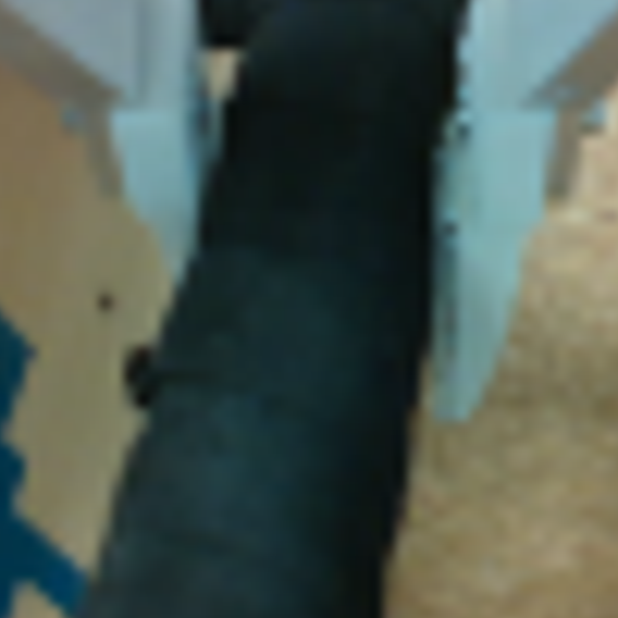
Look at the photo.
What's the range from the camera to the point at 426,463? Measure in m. ~0.30 m.
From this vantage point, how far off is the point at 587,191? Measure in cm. ~33 cm.
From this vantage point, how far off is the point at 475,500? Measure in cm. ~29 cm.
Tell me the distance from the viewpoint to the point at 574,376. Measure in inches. ~12 in.
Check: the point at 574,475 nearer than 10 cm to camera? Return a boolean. False
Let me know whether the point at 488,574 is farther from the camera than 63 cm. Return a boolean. False
